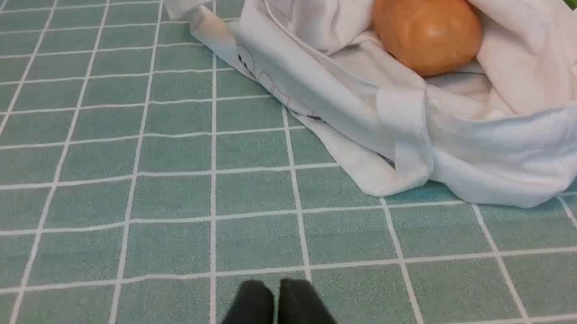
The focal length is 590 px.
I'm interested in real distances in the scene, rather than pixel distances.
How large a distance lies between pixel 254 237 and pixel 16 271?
117 mm

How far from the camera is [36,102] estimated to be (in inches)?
15.28

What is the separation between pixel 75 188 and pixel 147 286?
8.5 centimetres

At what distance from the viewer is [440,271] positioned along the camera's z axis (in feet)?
0.933

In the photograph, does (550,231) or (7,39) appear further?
(7,39)

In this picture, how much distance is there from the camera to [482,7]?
0.367 m

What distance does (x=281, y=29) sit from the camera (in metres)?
0.332

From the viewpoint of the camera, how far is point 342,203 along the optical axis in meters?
0.319

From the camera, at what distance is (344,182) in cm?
33.2

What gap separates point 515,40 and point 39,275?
29.8 centimetres

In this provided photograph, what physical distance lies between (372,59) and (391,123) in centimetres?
11.9

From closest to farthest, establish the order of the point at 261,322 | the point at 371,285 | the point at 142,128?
the point at 261,322, the point at 371,285, the point at 142,128

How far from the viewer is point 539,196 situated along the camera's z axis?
0.302m

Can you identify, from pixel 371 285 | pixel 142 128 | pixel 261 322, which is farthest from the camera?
pixel 142 128

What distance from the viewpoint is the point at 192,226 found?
0.306 meters

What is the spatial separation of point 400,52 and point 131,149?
0.588 feet

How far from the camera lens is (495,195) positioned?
0.308 metres

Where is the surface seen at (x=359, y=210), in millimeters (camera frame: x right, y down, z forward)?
(38, 26, 315)

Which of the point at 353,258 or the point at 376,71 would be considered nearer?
the point at 353,258

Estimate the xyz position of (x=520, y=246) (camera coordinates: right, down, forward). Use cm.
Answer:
(11.3, 4.2, 29.6)

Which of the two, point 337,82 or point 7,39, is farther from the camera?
point 7,39

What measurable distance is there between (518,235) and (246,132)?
0.165 meters

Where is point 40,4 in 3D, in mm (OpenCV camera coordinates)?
(-207, -132, 493)
